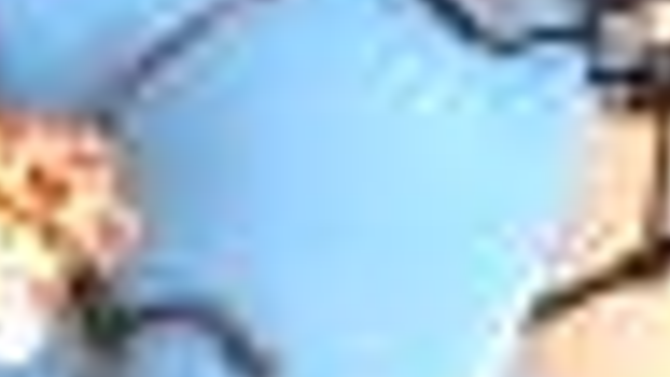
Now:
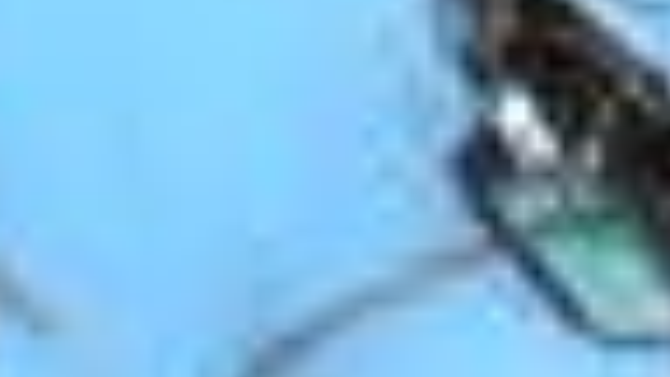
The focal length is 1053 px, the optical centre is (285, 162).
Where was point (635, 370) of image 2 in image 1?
[528, 75]
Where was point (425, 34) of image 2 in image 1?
out of view
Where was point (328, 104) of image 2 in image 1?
out of view
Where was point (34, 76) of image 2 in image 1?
out of view
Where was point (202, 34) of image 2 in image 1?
out of view
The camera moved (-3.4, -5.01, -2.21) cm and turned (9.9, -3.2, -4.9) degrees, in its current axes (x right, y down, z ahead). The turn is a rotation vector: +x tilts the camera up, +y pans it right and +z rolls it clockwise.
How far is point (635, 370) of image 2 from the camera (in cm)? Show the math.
Same point in image 1: (528, 75)
Lens distortion: too large to triangulate
Depth by eye ≈ 55.9 cm
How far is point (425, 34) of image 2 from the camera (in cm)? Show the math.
Same point in image 1: out of view, so can't triangulate
Depth by eye ≈ 52.8 cm
